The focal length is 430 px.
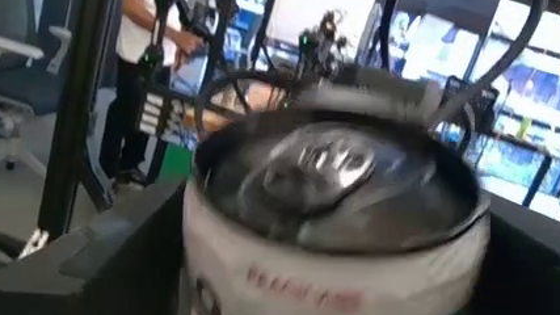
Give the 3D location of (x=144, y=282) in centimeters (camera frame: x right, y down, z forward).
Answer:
(-2.5, 2.3, 8.0)

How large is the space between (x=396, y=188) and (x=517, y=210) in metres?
0.025

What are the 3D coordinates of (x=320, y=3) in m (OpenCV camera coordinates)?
(0.319, -1.213, 3.251)

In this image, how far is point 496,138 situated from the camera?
12.138 ft

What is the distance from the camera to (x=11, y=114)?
81.73 inches

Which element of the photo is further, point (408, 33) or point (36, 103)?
point (408, 33)

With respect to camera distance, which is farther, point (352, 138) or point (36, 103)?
point (36, 103)

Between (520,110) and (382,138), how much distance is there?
169.94 inches

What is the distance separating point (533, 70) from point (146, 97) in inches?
136.45

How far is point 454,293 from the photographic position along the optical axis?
71mm

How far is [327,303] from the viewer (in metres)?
0.065

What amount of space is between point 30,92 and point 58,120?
73.64 inches

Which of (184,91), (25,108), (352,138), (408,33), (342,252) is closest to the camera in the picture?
(342,252)

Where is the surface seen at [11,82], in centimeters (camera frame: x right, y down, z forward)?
(-138.6, -38.9, 214.0)

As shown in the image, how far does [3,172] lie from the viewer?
7.475 feet

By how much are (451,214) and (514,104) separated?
14.114 feet

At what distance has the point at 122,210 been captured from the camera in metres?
0.082

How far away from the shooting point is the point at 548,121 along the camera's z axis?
3.817 m

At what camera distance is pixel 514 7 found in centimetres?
352.4

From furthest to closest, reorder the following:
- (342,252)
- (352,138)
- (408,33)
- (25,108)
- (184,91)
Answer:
(408,33), (25,108), (184,91), (352,138), (342,252)

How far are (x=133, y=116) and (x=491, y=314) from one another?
5.953ft

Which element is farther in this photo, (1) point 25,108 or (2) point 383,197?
(1) point 25,108

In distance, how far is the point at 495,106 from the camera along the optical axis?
352.5 centimetres
